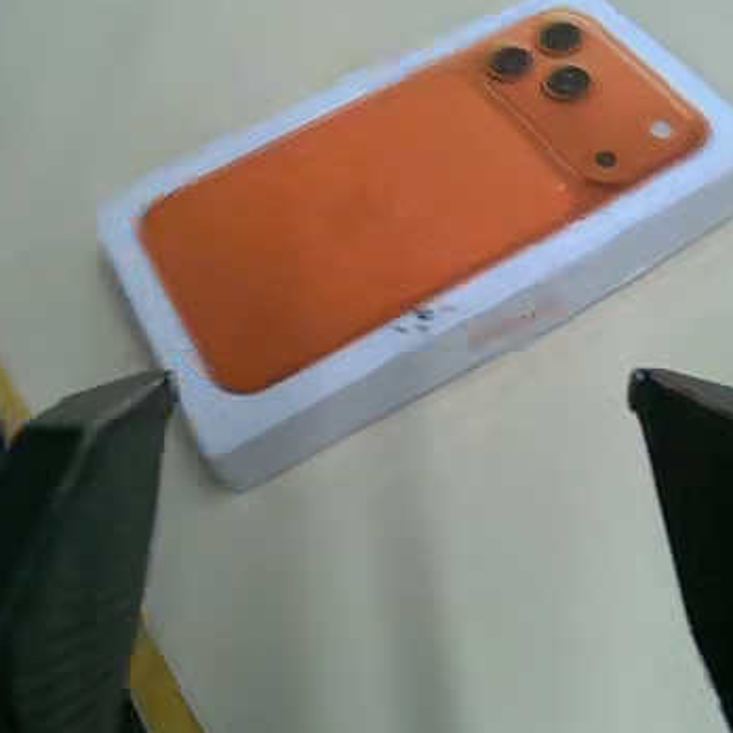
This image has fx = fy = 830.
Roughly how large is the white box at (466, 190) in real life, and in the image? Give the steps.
True size ≈ 16.5 cm
Edge pixels: (154, 355), (691, 72)
Apparent size = √((691 - 154)² + (355 - 72)²) = 607 px
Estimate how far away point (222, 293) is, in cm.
21.0
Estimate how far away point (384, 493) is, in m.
0.206
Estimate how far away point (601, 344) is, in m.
0.218
